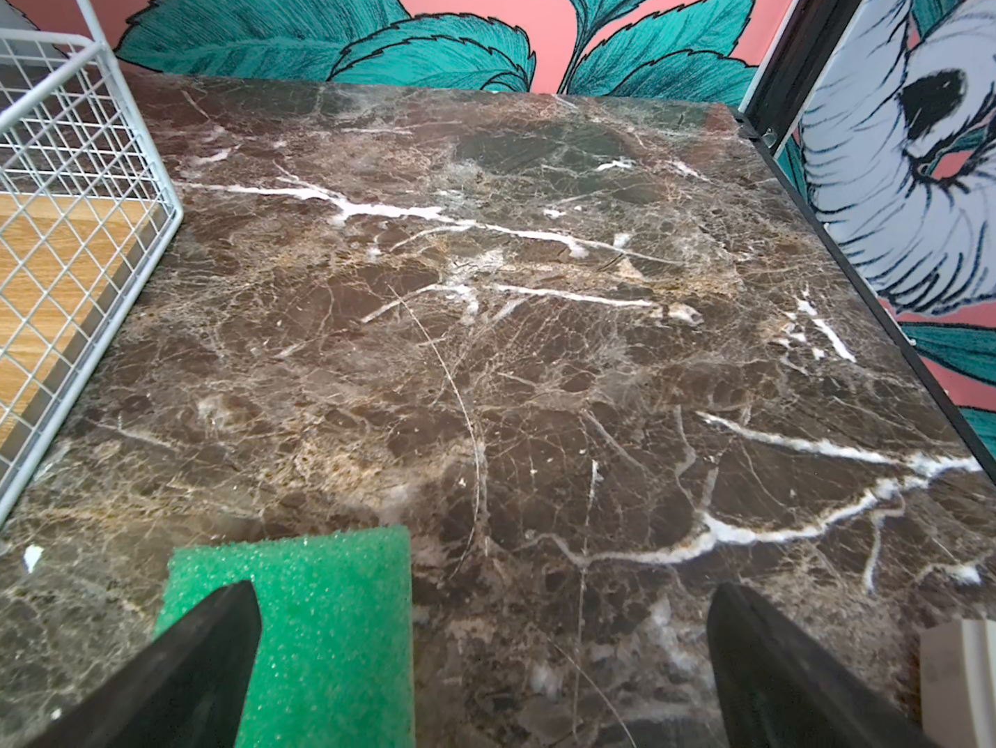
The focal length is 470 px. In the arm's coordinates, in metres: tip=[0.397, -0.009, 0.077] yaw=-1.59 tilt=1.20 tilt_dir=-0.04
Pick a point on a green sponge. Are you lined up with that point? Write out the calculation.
Green sponge: pixel (329, 691)
Spot straight below the gripper: (466, 673)
Gap right in the picture ≈ -0.037 m
Gap up in the picture ≈ -0.008 m
Picture right, in the arm's axes = (cos(yaw), sin(yaw)) = (cos(-1.59), sin(-1.59)) = (-0.019, -1.000)
Picture up, in the arm's axes = (-sin(yaw), cos(yaw)) = (1.000, -0.019)
Move = gap right · picture right + gap up · picture up = -0.037 · (-0.019, -1.000) + (-0.008) · (1.000, -0.019) = (-0.007, 0.037) m
New position = tip + move = (0.397, -0.009) + (-0.007, 0.037) = (0.390, 0.028) m
Distance to move = √((-0.007)² + 0.037²) = 0.038 m
Lined up (within 0.02 m)? 0.038 ≥ 0.02, so no
